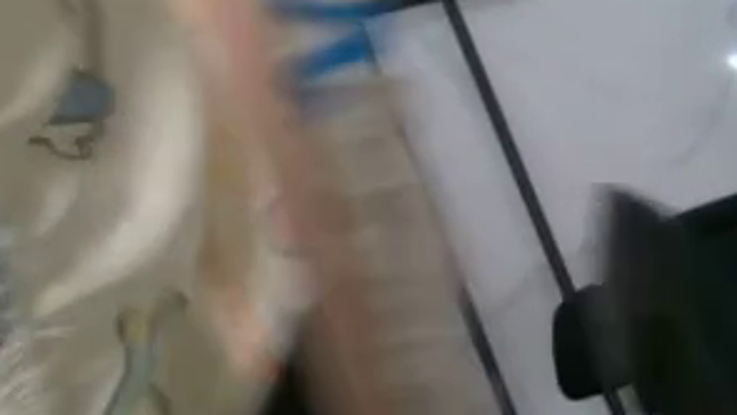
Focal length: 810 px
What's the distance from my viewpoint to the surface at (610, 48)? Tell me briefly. Depth: 1143 millimeters.
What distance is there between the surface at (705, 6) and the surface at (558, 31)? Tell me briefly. 234 millimeters
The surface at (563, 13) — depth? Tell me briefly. Looks like 1148 millimeters.
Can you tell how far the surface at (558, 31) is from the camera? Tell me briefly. Estimated at 1142 millimeters.
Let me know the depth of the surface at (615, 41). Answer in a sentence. The depth is 1146 millimeters.
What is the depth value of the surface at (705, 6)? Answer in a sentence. I'd say 1165 millimeters.
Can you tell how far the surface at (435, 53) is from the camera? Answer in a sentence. I'd estimate 1120 millimeters.
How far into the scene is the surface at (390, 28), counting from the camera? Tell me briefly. Maybe 1134 millimeters.
